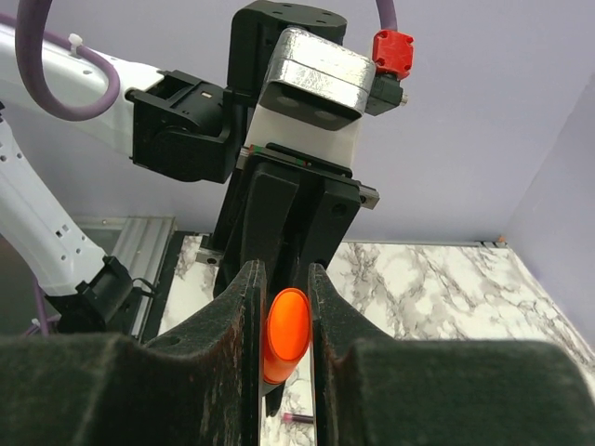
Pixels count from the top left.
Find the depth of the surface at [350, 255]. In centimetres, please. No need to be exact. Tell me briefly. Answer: The range from the camera to the surface at [350, 255] is 68 centimetres.
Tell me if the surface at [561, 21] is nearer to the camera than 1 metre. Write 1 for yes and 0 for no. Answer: 1
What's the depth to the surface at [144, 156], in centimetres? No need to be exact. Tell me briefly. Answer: The surface at [144, 156] has a depth from the camera of 25 centimetres.
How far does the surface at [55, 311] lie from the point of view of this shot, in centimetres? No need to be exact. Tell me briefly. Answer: Along the camera's viewing axis, the surface at [55, 311] is 47 centimetres out.
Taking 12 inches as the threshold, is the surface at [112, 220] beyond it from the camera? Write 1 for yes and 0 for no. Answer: 1
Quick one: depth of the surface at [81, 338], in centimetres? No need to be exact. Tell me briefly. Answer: From the viewpoint of this photo, the surface at [81, 338] is 3 centimetres away.
